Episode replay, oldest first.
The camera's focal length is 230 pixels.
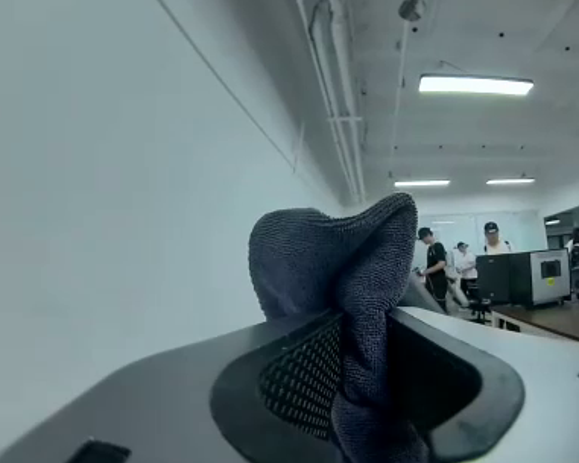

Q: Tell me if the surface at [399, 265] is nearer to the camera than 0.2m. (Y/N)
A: Y
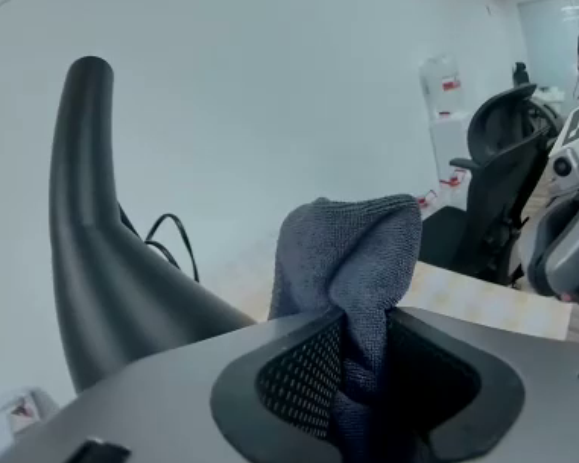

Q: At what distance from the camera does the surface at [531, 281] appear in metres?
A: Looks like 0.09m.
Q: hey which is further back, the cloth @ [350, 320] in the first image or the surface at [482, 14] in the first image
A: I'd go with the surface at [482, 14] in the first image.
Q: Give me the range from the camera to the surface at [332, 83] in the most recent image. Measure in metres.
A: Its depth is about 1.02m.
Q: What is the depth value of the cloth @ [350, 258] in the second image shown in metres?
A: The cloth @ [350, 258] in the second image shown sits about 0.10m away.
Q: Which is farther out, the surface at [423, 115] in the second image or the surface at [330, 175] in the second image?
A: The surface at [423, 115] in the second image is further.
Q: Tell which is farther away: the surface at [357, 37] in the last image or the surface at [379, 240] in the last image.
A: The surface at [357, 37] in the last image is further away.
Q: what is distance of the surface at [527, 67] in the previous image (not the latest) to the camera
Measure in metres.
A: About 1.40m from the camera.
